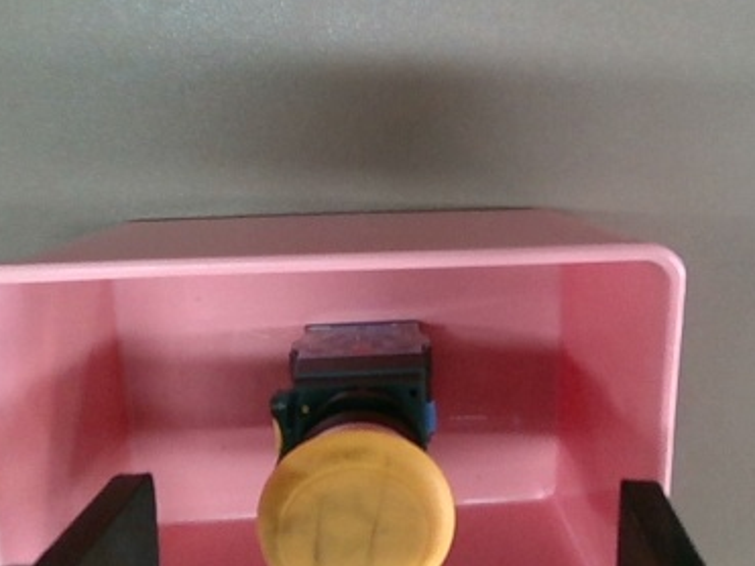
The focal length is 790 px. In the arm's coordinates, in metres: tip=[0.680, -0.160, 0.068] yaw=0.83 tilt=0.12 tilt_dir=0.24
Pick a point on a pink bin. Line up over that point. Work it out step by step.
Pink bin: pixel (127, 351)
Going straight down, the gripper lands at: (394, 499)
Error right in the picture ~ -0.072 m
Error up in the picture ~ 0.011 m
Picture right, in the arm's axes = (cos(yaw), sin(yaw)) = (cos(0.83), sin(0.83)) = (0.675, 0.738)
Picture up, in the arm's axes = (-sin(yaw), cos(yaw)) = (-0.738, 0.675)
Move = error right * picture right + error up * picture up = -0.072 * (0.675, 0.738) + 0.011 * (-0.738, 0.675) = (-0.057, -0.046) m
Goal = tip + move = (0.680, -0.160) + (-0.057, -0.046) = (0.623, -0.206) m
Length of the move = sqrt((-0.057)**2 + (-0.046)**2) = 0.073 m
Lined up already (within 0.02 m)? 0.073 >= 0.02, so no
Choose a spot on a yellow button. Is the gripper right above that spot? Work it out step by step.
Yellow button: pixel (357, 505)
Going straight down, the gripper lands at: (394, 499)
Error right in the picture ~ -0.007 m
Error up in the picture ~ 0.007 m
Picture right, in the arm's axes = (cos(yaw), sin(yaw)) = (cos(0.83), sin(0.83)) = (0.675, 0.738)
Picture up, in the arm's axes = (-sin(yaw), cos(yaw)) = (-0.738, 0.675)
Move = error right * picture right + error up * picture up = -0.007 * (0.675, 0.738) + 0.007 * (-0.738, 0.675) = (-0.010, 0.000) m
Goal = tip + move = (0.680, -0.160) + (-0.010, 0.000) = (0.670, -0.160) m
Length of the move = sqrt((-0.010)**2 + 0.000**2) = 0.010 m
Lined up (within 0.02 m)? 0.010 < 0.02, so yes
